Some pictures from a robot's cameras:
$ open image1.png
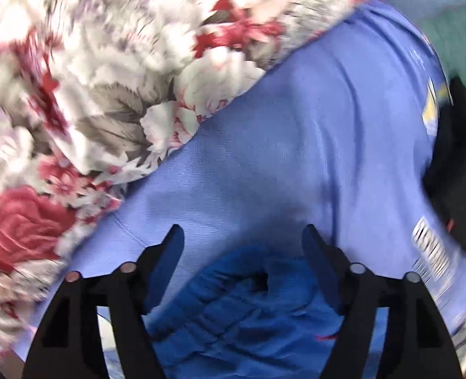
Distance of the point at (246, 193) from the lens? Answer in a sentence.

The depth of the point at (246, 193) is 7.7 in.

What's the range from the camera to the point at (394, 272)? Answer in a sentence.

The estimated depth of the point at (394, 272) from the camera is 8.3 in.

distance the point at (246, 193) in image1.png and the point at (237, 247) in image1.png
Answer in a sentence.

Taking depth into account, the point at (246, 193) in image1.png and the point at (237, 247) in image1.png are 2.1 in apart.

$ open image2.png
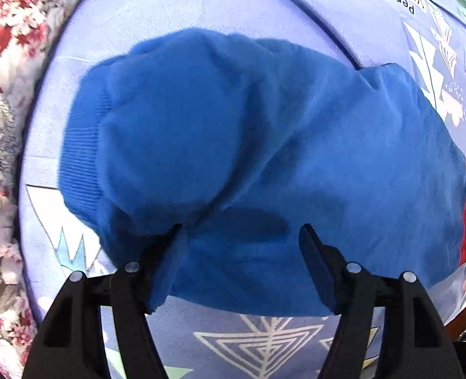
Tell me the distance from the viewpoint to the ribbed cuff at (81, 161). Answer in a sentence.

Measured from the camera, the ribbed cuff at (81, 161) is 3.9 in away.

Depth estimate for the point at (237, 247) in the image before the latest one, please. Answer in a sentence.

The point at (237, 247) in the image before the latest one lies at roughly 7.4 in from the camera.

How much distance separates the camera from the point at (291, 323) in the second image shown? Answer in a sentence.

In camera coordinates, the point at (291, 323) in the second image shown has a depth of 6.1 in.

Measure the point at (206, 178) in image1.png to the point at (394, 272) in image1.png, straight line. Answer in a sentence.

The point at (206, 178) in image1.png and the point at (394, 272) in image1.png sit about 11.2 in from each other.

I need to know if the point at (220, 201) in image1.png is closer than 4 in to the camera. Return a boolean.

false

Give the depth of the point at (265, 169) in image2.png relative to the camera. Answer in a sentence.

The point at (265, 169) in image2.png lies at roughly 4.8 in from the camera.

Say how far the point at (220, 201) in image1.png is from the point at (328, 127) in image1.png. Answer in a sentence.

The distance from the point at (220, 201) in image1.png to the point at (328, 127) in image1.png is 5.6 in.

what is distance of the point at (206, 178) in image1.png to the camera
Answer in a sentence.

The distance from the camera to the point at (206, 178) in image1.png is 7.6 in.

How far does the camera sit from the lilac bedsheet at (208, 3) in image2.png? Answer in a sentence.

The photo places the lilac bedsheet at (208, 3) in image2.png at a depth of 5.3 in.

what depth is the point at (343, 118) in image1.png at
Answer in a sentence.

Measured from the camera, the point at (343, 118) in image1.png is 8.0 in away.

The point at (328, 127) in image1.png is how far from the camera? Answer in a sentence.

The point at (328, 127) in image1.png sits 8.0 in from the camera.

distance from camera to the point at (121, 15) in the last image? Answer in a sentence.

Seen from the camera, the point at (121, 15) in the last image lies at a depth of 5.1 in.

